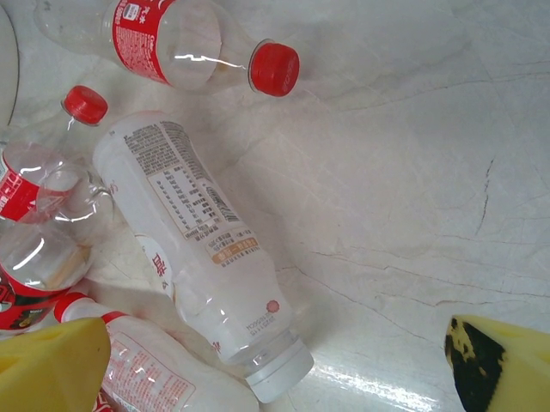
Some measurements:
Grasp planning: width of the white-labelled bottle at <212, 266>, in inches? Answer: It's about 2.4 in across.
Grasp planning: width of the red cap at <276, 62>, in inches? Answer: It's about 1.2 in across.
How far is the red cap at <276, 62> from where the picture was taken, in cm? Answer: About 19.5 cm from the camera.
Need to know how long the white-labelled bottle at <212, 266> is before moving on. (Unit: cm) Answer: 19.3 cm or so.
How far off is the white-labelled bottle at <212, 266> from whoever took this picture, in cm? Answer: I'd estimate 19.1 cm.
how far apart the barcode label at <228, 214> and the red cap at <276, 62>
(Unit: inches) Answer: About 3.8 in, straight-line.
